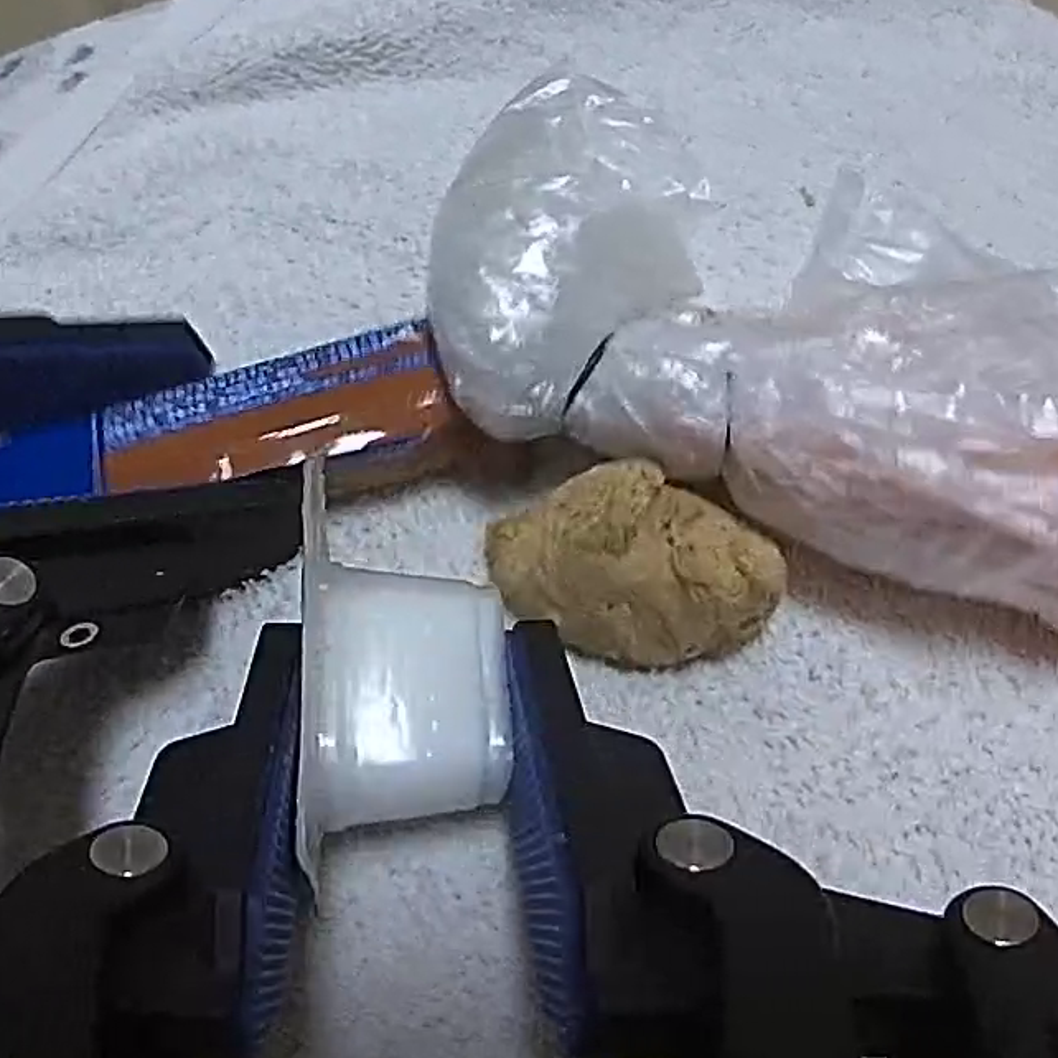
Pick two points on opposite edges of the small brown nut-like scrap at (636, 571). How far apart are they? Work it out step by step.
Actual span ≈ 3.1 cm
Edge pixels: (533, 506), (746, 642)
Apparent span = √((746 − 533)² + (642 − 506)²) = 253 px
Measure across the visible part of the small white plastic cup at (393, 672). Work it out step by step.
Actual span ≈ 2.3 cm
Edge pixels: (302, 671), (505, 675)
Apparent span = √((505 − 302)² + (675 − 671)²) = 203 px
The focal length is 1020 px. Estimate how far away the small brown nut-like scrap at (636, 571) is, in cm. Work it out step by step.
Depth = focal length × actual span / apparent span = 1020 × 3.1 / 253 = 12.5 cm
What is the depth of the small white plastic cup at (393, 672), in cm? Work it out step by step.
Depth = focal length × actual span / apparent span = 1020 × 2.3 / 203 = 11.6 cm
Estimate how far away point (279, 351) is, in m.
0.158
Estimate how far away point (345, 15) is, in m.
0.212
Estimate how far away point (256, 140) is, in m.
0.192
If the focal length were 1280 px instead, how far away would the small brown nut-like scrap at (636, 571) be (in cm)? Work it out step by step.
Depth = focal length × actual span / apparent span = 1280 × 3.1 / 253 = 15.7 cm
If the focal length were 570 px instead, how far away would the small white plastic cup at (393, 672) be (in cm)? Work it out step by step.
Depth = focal length × actual span / apparent span = 570 × 2.3 / 203 = 6.5 cm
